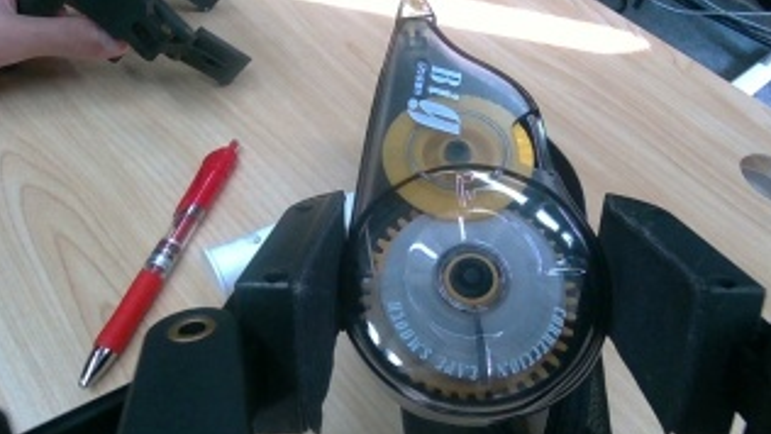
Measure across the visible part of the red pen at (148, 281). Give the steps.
Physical size ≈ 14.4 cm
Edge pixels: (85, 386), (233, 141)
Size in pixels = √((233 − 85)² + (386 − 141)²) = 286 px
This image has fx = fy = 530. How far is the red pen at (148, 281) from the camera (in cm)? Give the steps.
Depth = focal length × physical size ÷ size in pixels = 530 × 14.4 ÷ 286 = 26.7 cm
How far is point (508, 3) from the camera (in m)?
0.471
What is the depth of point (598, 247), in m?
0.093
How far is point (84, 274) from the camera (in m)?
0.249
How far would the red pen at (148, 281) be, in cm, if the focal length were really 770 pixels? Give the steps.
Depth = focal length × physical size ÷ size in pixels = 770 × 14.4 ÷ 286 = 38.8 cm
